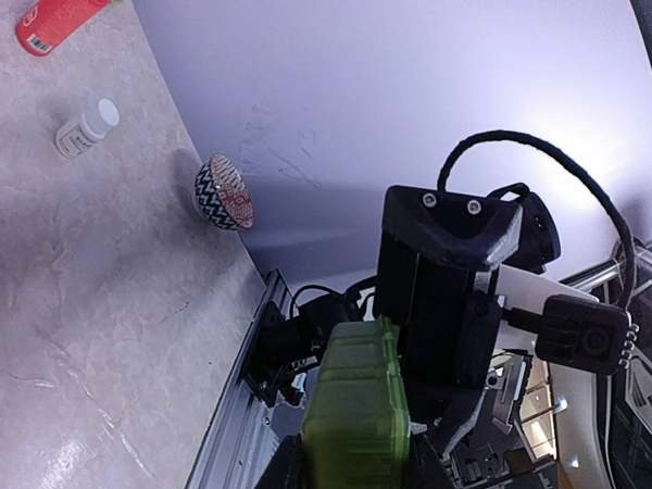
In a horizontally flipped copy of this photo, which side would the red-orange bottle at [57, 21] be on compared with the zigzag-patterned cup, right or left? Right.
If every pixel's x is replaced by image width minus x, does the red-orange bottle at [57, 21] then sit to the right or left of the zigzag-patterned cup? Right.
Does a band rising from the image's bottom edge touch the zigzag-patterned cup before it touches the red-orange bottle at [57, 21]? Yes.
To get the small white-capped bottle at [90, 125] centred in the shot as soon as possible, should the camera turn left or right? Left.
